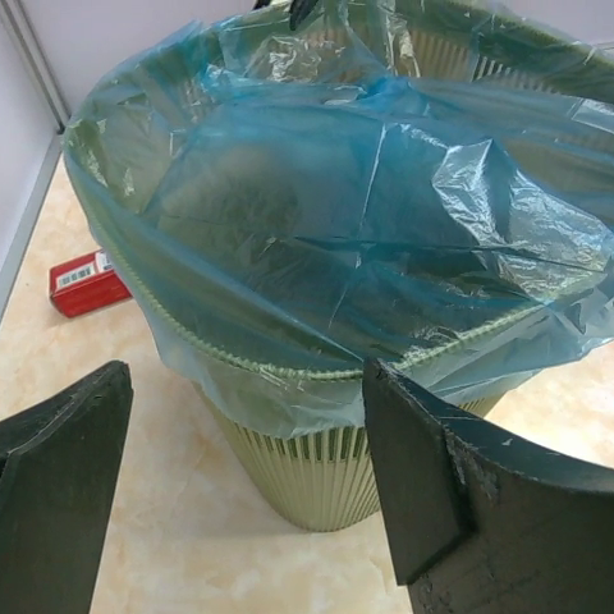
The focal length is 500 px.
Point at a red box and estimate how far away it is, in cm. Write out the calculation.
Pixel: (85, 284)
Opposite edges: (77, 259), (94, 309)
Apparent span = sqrt((94 - 77)^2 + (309 - 259)^2) = 53 px
Real span: about 6.1 cm
Depth = focal length * real span / apparent span = 500 * 6.1 / 53 = 57.5 cm
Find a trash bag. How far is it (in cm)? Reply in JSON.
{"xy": [312, 201], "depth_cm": 21.0}
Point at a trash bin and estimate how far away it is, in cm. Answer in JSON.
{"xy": [312, 472], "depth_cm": 27.6}
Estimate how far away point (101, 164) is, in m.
0.249
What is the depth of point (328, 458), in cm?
25.7
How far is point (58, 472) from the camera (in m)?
0.093
